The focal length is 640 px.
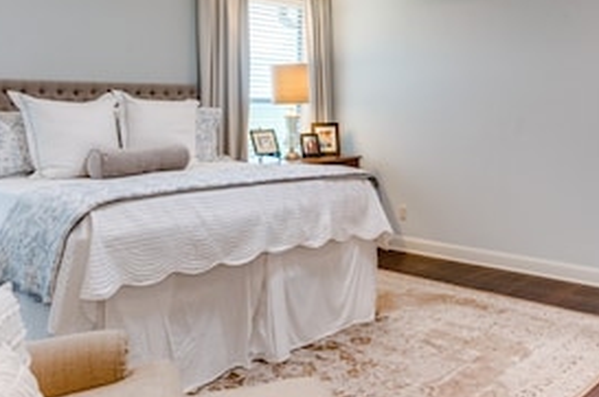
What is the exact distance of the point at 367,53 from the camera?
5.77 meters

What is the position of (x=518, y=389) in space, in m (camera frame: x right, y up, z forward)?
(1.02, -0.87, 2.91)

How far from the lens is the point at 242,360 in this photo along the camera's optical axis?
3.37 m

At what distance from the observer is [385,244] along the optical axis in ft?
12.6

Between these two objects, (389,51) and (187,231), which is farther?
(389,51)

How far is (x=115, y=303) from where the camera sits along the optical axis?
9.65ft

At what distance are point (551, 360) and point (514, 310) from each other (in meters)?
0.78

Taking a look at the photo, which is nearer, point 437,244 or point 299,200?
point 299,200

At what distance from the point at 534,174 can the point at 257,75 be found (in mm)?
2577

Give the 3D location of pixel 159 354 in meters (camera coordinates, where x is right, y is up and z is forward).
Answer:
(-0.60, -0.68, 3.10)

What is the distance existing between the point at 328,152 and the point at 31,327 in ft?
10.8

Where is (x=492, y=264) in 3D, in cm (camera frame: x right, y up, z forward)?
(157, -52, 501)

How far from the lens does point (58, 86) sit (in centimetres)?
459

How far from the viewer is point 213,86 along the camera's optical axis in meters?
5.25

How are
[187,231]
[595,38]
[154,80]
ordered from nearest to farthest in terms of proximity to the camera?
[187,231] → [595,38] → [154,80]

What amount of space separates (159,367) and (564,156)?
342 centimetres

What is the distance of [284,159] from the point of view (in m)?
5.69

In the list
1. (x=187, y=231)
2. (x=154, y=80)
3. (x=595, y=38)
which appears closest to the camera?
(x=187, y=231)

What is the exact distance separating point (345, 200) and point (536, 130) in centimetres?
187

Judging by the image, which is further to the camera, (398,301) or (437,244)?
(437,244)

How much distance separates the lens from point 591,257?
4389 mm

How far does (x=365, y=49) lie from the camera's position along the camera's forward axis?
228 inches

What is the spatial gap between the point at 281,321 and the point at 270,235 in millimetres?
465
